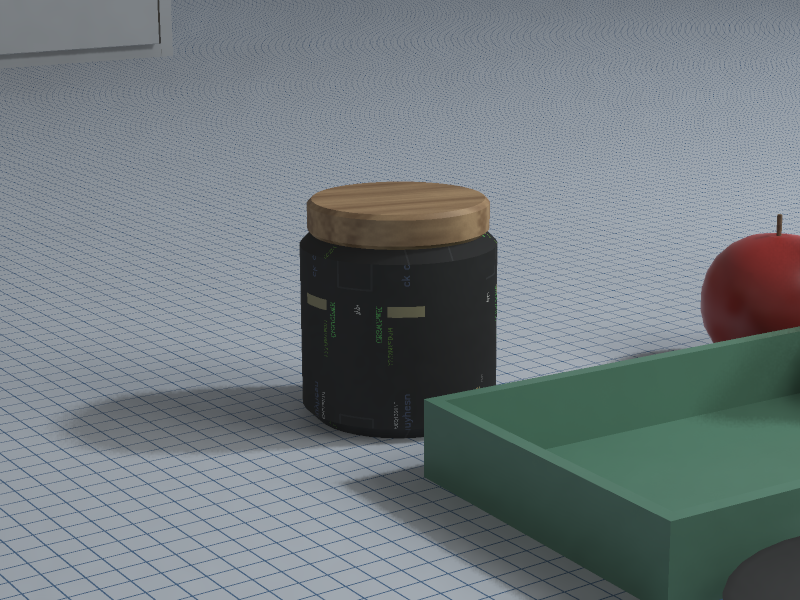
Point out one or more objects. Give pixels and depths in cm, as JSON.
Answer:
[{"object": "jar", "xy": [395, 303], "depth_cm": 69.1}]

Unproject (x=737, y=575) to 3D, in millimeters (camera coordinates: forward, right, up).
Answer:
(527, 107, -87)

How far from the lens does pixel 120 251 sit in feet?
3.492

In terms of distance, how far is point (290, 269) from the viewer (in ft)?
3.327

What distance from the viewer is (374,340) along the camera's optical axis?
2.284 ft

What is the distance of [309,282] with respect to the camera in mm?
712

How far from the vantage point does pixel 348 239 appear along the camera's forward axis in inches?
27.31

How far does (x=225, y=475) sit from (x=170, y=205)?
22.28 inches

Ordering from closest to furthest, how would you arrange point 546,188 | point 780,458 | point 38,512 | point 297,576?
point 297,576, point 38,512, point 780,458, point 546,188

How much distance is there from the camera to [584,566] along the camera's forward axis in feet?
1.900

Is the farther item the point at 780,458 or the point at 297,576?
the point at 780,458

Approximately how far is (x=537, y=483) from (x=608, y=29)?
198.6cm

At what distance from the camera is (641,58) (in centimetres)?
212.4

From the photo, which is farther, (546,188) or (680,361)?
(546,188)

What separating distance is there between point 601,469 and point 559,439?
0.031 meters

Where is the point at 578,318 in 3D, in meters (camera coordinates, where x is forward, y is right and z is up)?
(0.900, 0.097, -0.010)

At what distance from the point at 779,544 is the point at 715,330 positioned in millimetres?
251

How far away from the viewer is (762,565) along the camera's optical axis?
1.763ft
